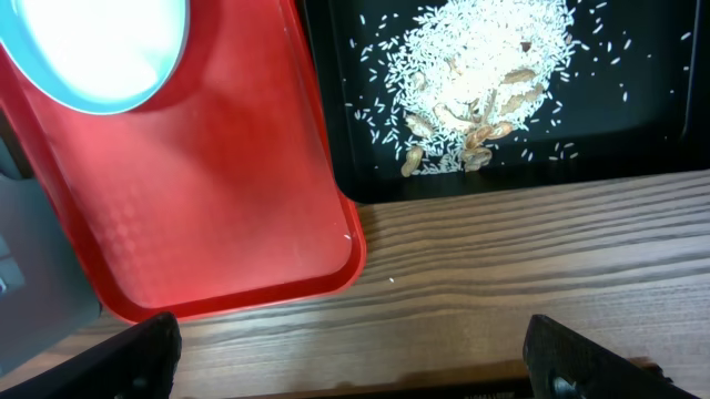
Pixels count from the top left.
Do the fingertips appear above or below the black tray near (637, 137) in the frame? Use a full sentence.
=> The fingertips appear below the black tray near (637, 137) in the frame.
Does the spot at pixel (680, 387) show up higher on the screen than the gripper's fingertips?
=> No.
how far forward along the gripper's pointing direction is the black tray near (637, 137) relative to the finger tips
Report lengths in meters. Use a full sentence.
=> The along-axis distance from the fingertips to the black tray near (637, 137) works out to 0.189m.
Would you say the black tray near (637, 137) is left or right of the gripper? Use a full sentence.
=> Relative to the end effector, the black tray near (637, 137) falls on the right.
